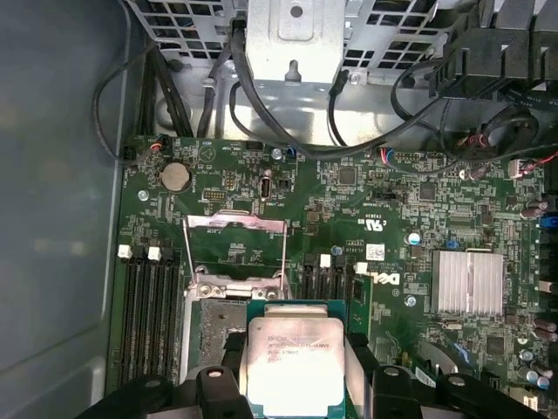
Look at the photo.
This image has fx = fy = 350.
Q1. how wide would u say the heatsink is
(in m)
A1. 0.05m.

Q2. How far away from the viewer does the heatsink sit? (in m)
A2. 0.23m.

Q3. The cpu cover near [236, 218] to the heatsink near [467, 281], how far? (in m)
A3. 0.16m.

